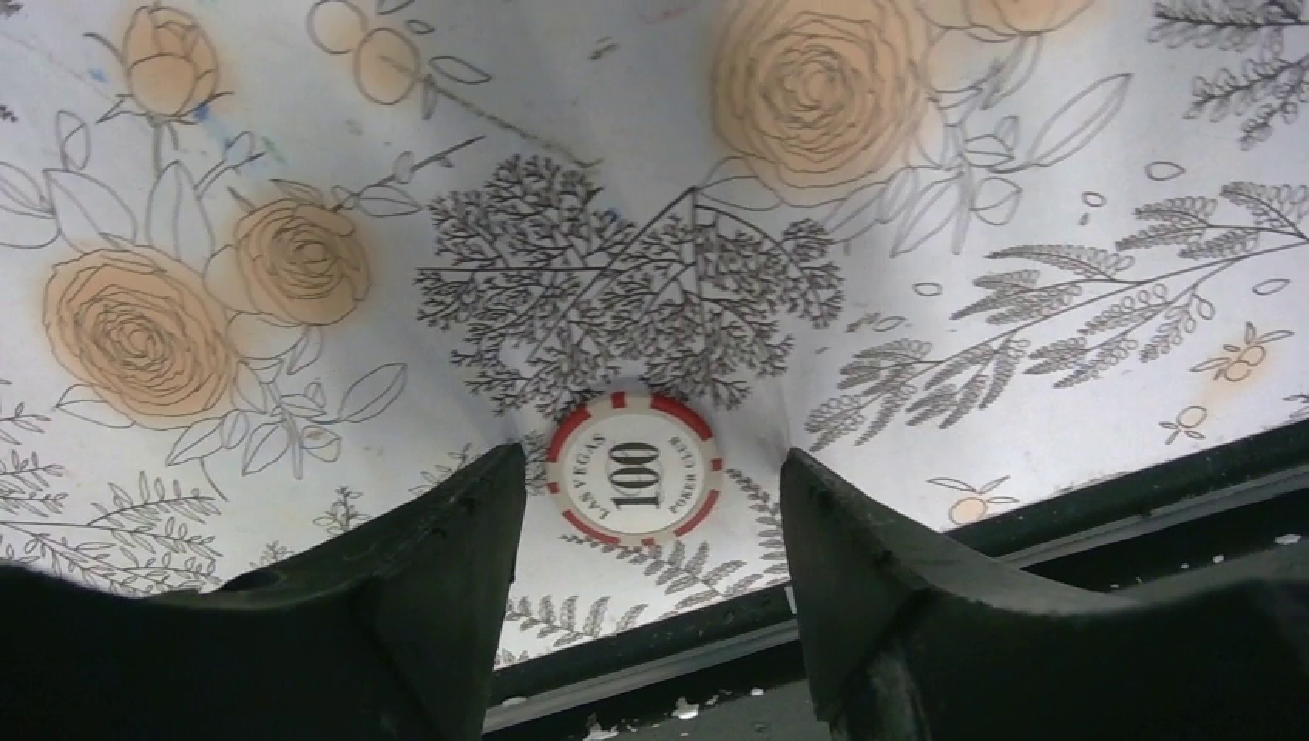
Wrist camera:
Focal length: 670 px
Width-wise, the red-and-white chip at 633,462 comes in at 4 centimeters.
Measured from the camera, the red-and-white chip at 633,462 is 15 centimeters away.
